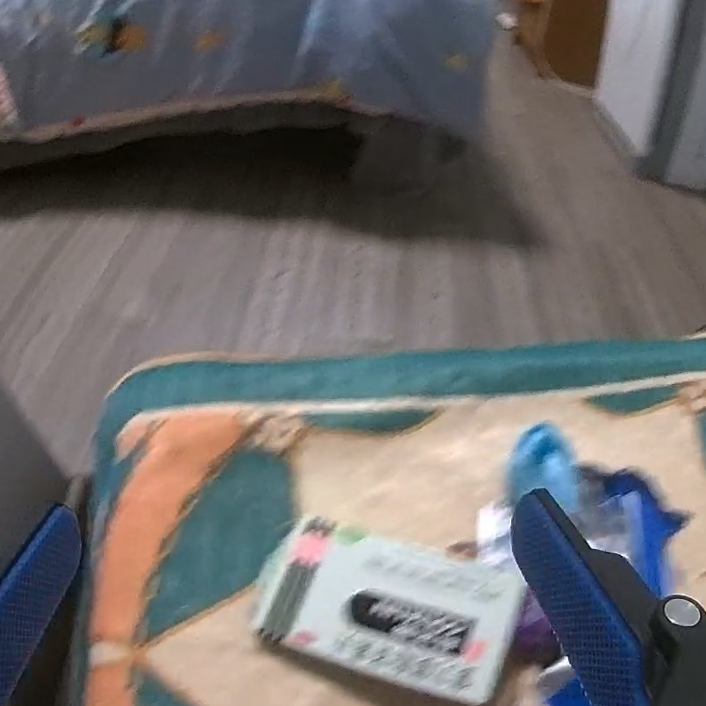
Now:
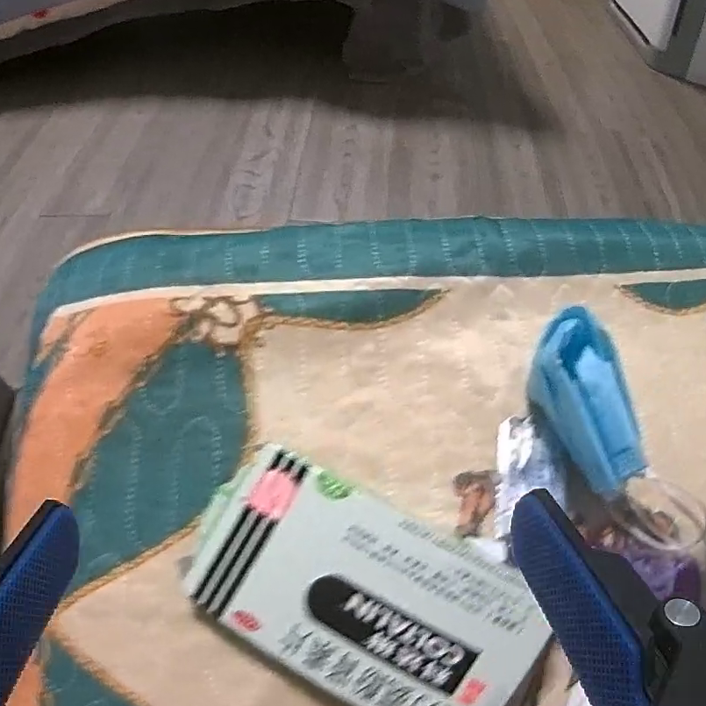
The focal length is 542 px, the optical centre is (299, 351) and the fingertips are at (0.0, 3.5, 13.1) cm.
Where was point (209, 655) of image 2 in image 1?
[273, 675]
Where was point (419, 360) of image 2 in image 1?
[423, 461]
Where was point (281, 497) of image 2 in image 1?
[319, 547]
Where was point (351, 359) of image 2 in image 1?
[372, 460]
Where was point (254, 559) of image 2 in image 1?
[304, 594]
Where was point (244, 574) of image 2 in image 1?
[297, 606]
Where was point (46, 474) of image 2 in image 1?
[136, 545]
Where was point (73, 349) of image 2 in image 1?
[153, 449]
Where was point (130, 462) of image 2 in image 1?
[205, 536]
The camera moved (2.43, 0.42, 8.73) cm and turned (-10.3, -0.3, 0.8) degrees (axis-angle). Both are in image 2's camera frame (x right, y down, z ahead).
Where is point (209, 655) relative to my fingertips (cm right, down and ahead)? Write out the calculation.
Same point in image 1: (273, 675)
Lens distortion: too large to triangulate
Estimated depth ~ 19.0 cm
Right of the camera ~ -3.6 cm
Down from the camera ~ 12.2 cm
From the fingertips = (right, down, depth) - fingertips = (-3.6, 12.2, 19.0) - (0.0, 3.5, 13.1) = (-3.6, 8.7, 5.9) cm
Between the fingers? no
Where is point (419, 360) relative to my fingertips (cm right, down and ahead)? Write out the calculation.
Same point in image 1: (423, 461)
Lens distortion: small
With the camera's turn undone = (423, 461) rotated by (10.3, 0.3, -0.8) degrees = (424, 360)
Disparity in x = 424 - 419 = 5 px, too small to triangulate
Estimated depth ~ 25.5 cm
Right of the camera ~ 5.8 cm
Down from the camera ~ 0.4 cm
From the fingertips = (right, down, depth) - fingertips = (5.8, 0.4, 25.5) - (0.0, 3.5, 13.1) = (5.8, -3.1, 12.4) cm
Between the fingers? no
